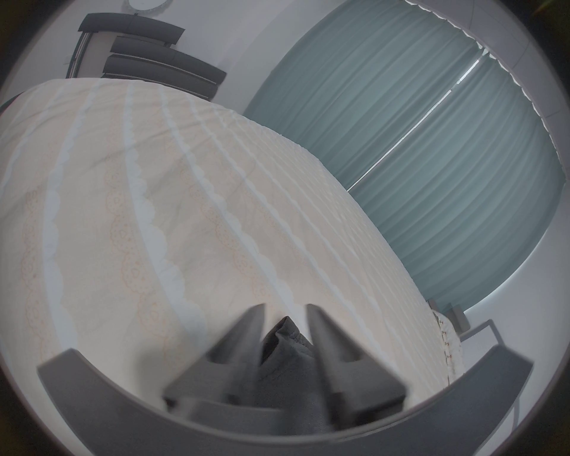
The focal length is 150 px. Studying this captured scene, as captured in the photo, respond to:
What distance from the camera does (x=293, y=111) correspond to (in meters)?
1.326

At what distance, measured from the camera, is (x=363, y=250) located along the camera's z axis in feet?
1.278

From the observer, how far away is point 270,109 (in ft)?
4.794

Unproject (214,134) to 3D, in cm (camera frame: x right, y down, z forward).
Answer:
(-13.5, -18.3, 25.9)

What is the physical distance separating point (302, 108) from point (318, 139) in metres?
0.389

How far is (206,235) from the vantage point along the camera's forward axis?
0.401ft

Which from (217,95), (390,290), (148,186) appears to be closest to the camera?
(148,186)

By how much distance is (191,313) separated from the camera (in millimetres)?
80

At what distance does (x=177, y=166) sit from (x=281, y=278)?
167mm

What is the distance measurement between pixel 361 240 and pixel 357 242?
0.164ft

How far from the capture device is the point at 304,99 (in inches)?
48.53

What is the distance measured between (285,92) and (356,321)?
1.930 meters

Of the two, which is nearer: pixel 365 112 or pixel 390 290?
pixel 390 290

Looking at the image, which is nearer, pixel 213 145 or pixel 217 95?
pixel 213 145

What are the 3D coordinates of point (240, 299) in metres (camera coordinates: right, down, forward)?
(-0.032, 0.054, 0.108)

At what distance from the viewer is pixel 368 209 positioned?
1.197 m

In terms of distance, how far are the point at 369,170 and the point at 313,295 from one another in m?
1.308

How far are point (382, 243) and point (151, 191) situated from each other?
2.816 feet

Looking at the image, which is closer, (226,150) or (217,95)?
(226,150)

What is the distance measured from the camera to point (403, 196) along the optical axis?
41.08 inches

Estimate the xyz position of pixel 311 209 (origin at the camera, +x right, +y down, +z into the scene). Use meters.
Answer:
(0.058, -0.040, 0.318)

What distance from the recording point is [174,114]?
0.680 feet

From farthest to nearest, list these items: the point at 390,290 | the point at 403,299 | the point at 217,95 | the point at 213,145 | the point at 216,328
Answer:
the point at 217,95
the point at 403,299
the point at 390,290
the point at 213,145
the point at 216,328
